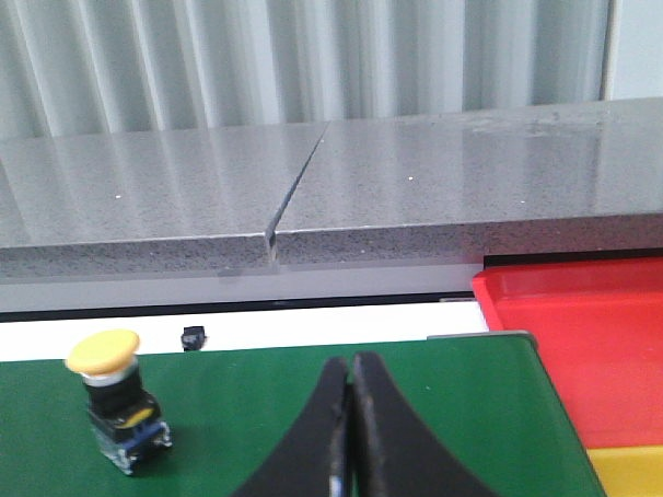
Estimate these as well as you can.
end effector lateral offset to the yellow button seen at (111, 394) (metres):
left: 0.124
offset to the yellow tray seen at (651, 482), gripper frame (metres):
right: 0.181 / down: 0.174 / forward: 0.155
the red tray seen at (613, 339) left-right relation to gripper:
right
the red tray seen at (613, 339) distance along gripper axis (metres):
0.315
